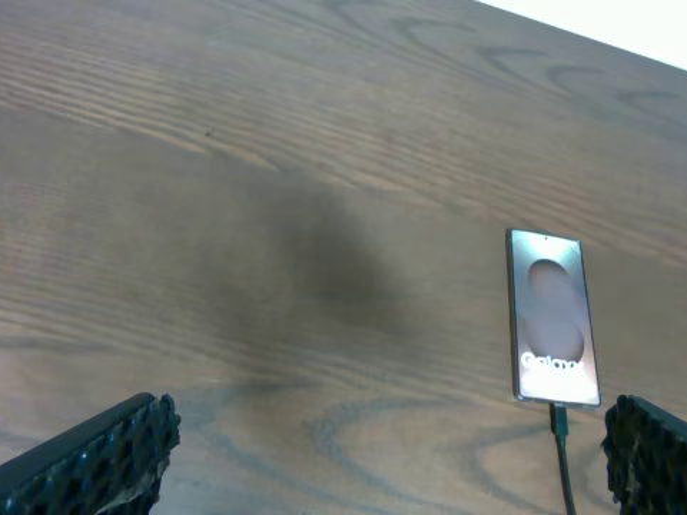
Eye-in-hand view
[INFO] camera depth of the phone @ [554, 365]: 39.8 cm
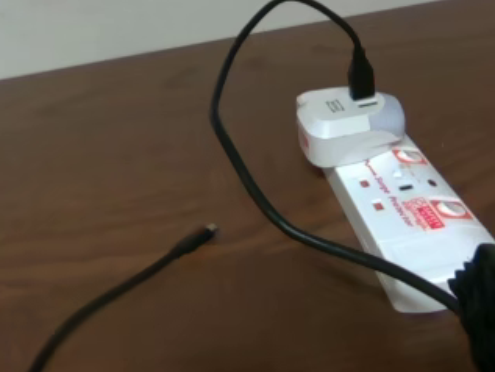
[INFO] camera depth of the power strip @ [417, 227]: 28.1 cm
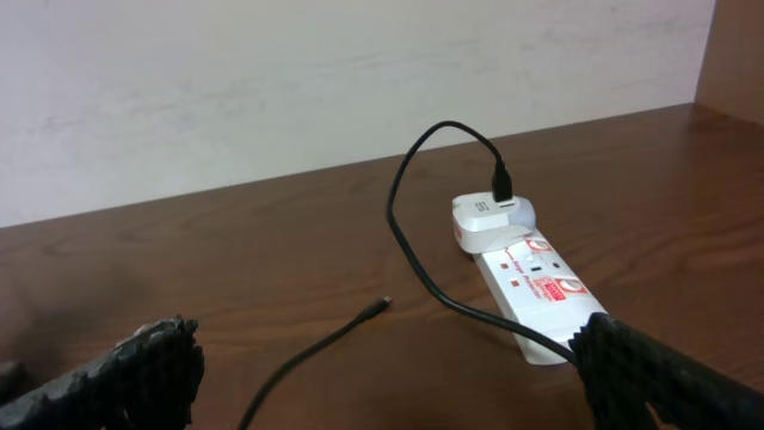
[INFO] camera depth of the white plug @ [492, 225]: 33.0 cm
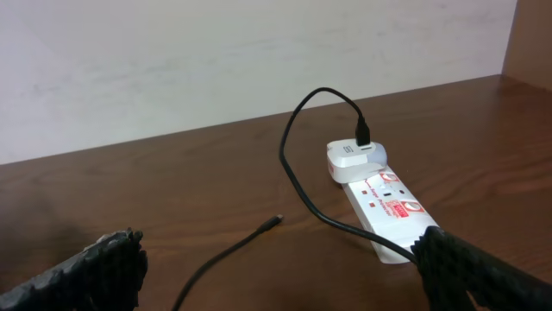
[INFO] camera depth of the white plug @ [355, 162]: 33.0 cm
